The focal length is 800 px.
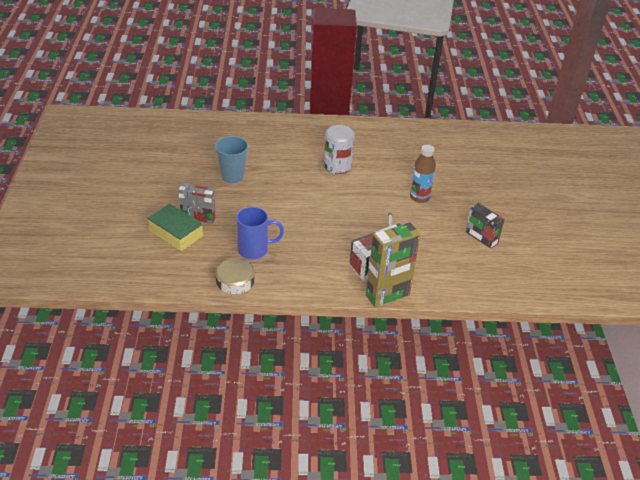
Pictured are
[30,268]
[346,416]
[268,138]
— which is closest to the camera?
[30,268]

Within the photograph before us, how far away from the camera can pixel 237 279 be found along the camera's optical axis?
1728mm

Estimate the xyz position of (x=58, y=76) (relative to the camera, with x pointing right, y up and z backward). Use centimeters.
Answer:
(-122.6, 76.7, -375.1)

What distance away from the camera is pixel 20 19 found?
4.14m

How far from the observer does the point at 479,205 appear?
1.89 metres

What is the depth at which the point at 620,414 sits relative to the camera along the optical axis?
246.1 centimetres

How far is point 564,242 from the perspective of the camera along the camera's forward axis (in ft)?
6.31

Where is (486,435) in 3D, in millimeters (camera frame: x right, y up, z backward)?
(495, -582, -2381)

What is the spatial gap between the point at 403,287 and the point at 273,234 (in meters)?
0.35

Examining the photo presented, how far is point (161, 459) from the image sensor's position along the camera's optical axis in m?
2.27

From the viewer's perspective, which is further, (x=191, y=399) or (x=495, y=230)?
(x=191, y=399)

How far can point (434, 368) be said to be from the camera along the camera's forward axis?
100.82 inches

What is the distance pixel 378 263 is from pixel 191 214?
1.661 feet

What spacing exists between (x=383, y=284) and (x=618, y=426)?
45.86 inches

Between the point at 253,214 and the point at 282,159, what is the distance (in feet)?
1.09

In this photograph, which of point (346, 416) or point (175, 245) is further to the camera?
point (346, 416)

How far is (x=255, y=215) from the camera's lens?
1827mm
